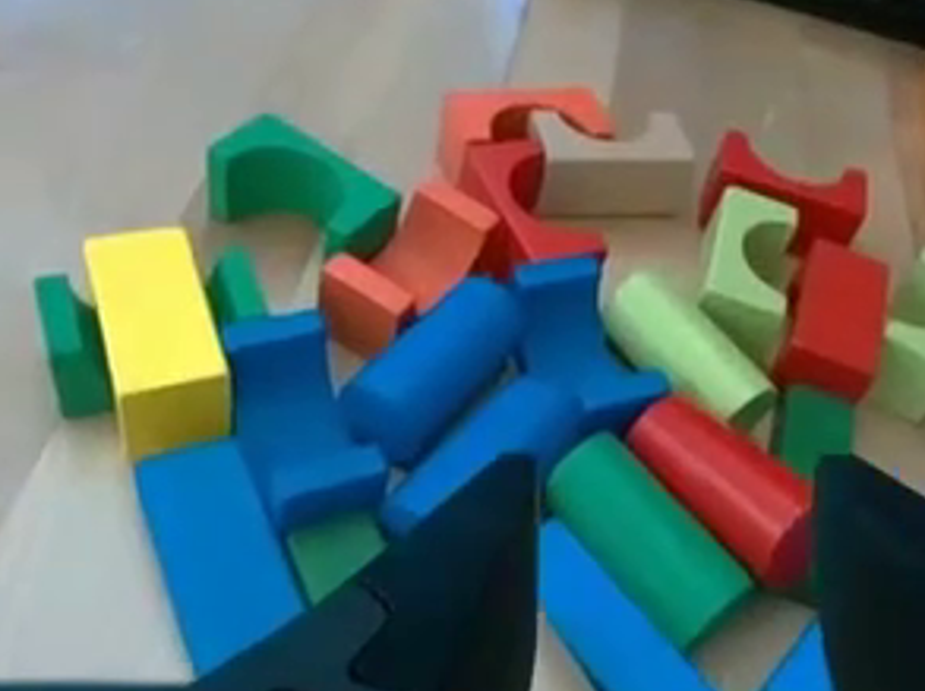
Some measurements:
**Question:** How much jaw opening does the yellow block @ (162, 351) require in cm?
**Answer:** 2.8cm

**Question:** From this vantage point, how far off is the yellow block @ (162, 351) in cm?
**Answer:** 27.9cm

**Question:** Give me the range from the camera to the small block @ (282, 175). (Unit: cm)
**Answer:** 35.2cm

